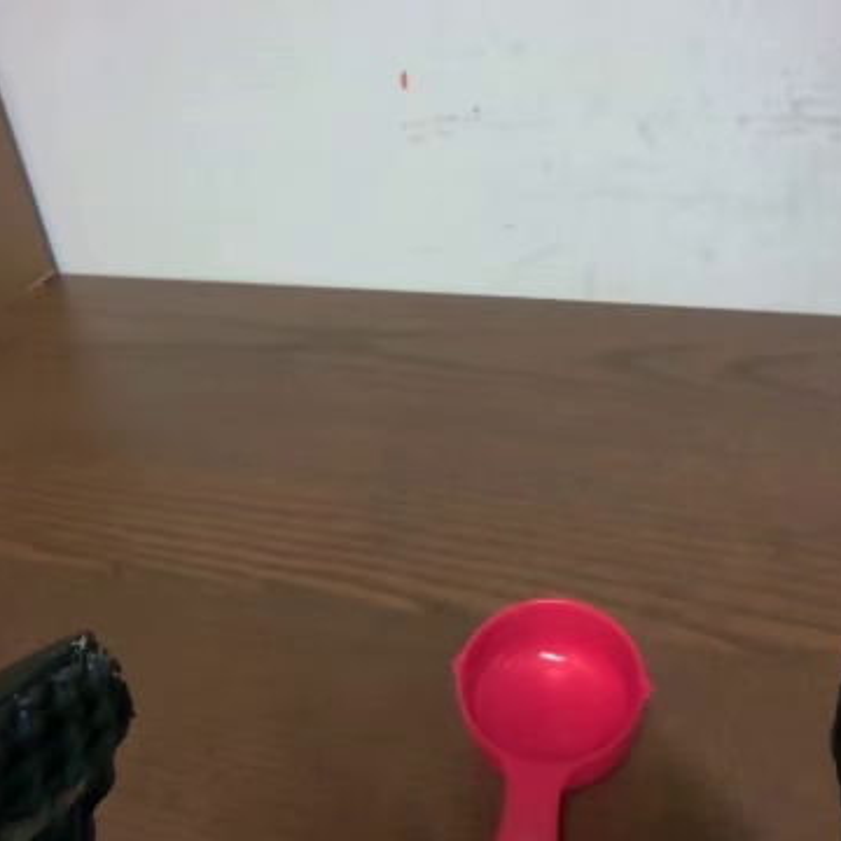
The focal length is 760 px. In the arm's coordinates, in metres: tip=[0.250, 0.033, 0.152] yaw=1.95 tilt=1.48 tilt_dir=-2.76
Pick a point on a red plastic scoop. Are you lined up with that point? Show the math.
Red plastic scoop: pixel (552, 676)
Going straight down, the gripper lands: below the picture
Error right in the picture ≈ 0.021 m
Error up in the picture ≈ 0.127 m
Picture right, in the arm's axes = (cos(yaw), sin(yaw)) = (cos(1.95), sin(1.95)) = (-0.370, 0.929)
Picture up, in the arm's axes = (-sin(yaw), cos(yaw)) = (-0.929, -0.370)
Move = error right × picture right + error up × picture up = 0.021 × (-0.370, 0.929) + 0.127 × (-0.929, -0.370) = (-0.126, -0.027) m
Goal = tip + move = (0.250, 0.033) + (-0.126, -0.027) = (0.124, 0.006) m
Distance to move = √((-0.126)² + (-0.027)²) = 0.129 m
Lined up (within 0.02 m)? 0.129 ≥ 0.02, so no
